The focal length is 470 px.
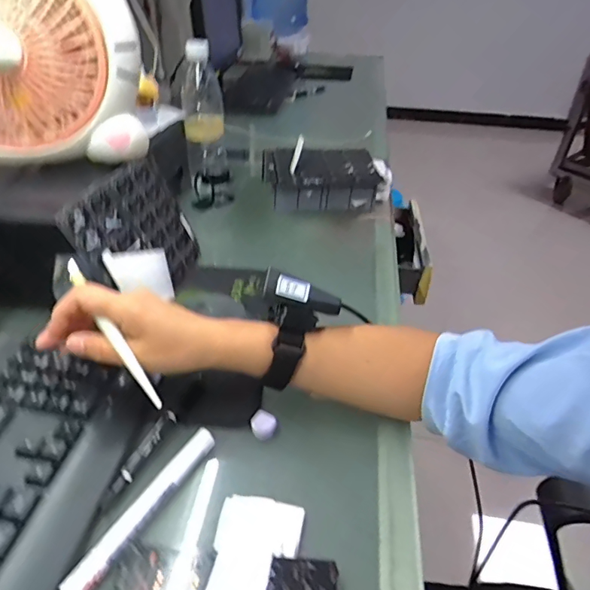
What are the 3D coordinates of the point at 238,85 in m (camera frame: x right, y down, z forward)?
(-0.162, -0.599, 1.330)

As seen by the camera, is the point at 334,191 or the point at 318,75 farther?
the point at 318,75

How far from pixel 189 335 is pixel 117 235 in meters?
0.20

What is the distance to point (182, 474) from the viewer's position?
1.197 ft

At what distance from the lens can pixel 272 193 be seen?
755 mm

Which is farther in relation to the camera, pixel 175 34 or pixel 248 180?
pixel 175 34

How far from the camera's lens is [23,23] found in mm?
459

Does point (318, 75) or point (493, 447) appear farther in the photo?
point (318, 75)

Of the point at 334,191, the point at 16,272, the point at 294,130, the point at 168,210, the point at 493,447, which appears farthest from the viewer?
the point at 294,130

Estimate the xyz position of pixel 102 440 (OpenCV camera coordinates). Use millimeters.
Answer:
(-157, 119, 381)

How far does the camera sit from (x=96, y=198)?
0.49 meters

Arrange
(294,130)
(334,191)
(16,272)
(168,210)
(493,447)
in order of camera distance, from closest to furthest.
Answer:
(493,447) → (16,272) → (168,210) → (334,191) → (294,130)

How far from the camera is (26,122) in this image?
1.657 feet

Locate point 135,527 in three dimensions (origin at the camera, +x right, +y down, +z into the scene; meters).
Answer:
(-0.114, 0.166, 0.333)

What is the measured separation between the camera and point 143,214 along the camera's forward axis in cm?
55.5

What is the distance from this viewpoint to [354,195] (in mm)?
749

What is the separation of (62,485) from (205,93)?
1.911 ft

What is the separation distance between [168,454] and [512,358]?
28.4 centimetres

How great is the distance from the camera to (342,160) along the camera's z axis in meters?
0.82

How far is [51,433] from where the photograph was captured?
0.37 m

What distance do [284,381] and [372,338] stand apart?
0.09 metres

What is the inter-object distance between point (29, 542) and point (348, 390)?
0.849ft

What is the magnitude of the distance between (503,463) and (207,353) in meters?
0.26
